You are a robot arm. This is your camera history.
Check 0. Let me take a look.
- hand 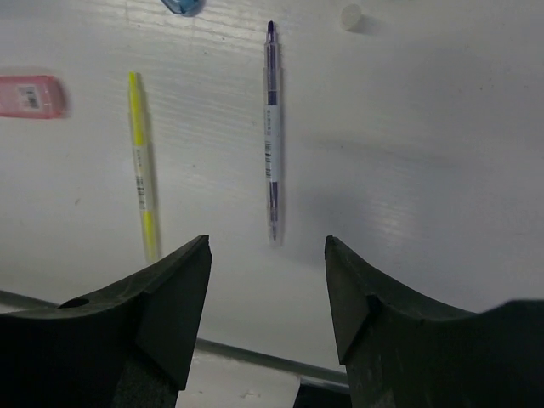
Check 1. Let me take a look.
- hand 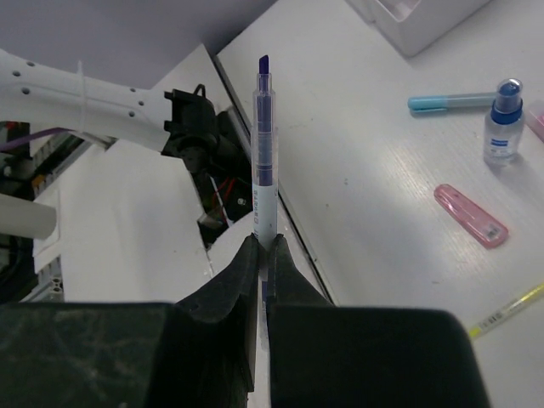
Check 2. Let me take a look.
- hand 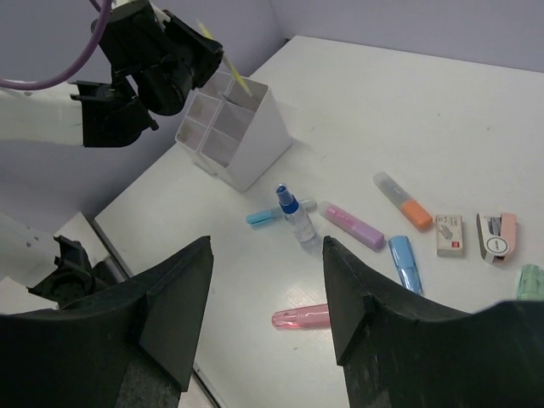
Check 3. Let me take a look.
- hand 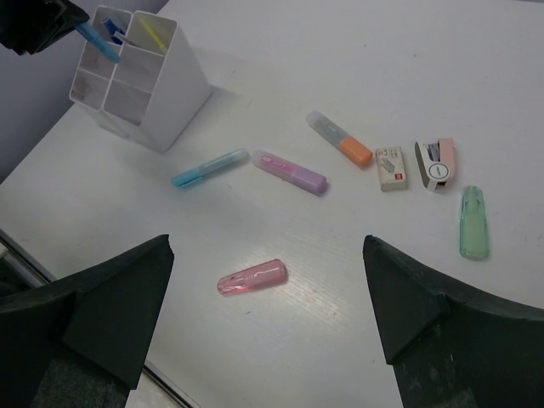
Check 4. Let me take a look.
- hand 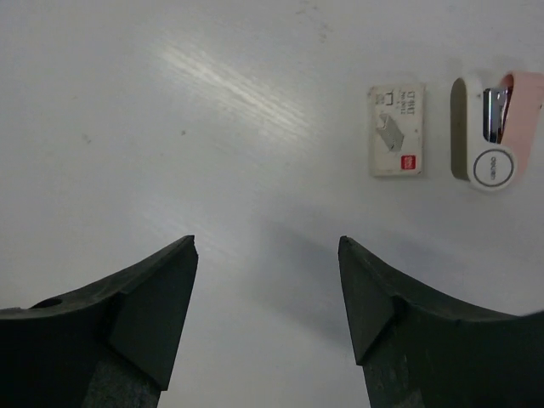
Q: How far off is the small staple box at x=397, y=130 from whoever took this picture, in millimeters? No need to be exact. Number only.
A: 196
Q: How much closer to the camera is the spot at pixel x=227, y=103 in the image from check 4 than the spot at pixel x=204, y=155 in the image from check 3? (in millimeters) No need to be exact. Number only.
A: 292
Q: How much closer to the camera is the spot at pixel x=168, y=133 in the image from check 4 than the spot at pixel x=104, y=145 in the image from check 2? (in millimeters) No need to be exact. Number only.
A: 153
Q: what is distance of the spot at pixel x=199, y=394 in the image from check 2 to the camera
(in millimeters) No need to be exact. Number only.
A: 431
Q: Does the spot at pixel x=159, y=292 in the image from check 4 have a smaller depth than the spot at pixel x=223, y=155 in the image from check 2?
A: Yep.
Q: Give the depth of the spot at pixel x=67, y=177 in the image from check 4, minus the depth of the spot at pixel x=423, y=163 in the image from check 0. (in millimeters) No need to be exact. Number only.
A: 45
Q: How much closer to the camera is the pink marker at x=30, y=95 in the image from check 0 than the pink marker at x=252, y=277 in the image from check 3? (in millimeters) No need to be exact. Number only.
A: 186
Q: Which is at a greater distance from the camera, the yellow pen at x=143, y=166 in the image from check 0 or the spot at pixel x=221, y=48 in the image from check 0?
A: yellow pen at x=143, y=166 in the image from check 0
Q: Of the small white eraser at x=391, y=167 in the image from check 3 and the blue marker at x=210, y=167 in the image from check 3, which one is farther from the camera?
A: blue marker
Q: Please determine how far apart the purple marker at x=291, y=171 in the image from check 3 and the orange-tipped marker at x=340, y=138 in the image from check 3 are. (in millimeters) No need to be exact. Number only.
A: 80
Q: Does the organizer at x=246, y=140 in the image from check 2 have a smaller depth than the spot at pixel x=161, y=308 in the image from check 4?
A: Nope.
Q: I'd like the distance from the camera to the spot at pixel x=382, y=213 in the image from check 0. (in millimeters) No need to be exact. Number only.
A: 226
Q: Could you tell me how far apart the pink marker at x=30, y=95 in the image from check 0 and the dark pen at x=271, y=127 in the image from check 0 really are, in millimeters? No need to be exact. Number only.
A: 157
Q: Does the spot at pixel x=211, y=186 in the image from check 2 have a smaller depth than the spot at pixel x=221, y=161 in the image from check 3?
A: Nope.
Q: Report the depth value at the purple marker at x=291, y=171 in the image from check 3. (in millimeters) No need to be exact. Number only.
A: 444
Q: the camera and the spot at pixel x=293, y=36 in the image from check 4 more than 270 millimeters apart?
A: Nope.
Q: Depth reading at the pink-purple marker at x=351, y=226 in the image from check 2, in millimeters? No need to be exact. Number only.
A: 483
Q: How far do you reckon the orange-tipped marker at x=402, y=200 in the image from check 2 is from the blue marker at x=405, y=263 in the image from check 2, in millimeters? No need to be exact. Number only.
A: 98
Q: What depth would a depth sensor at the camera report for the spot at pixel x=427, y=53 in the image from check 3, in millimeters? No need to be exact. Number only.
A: 495
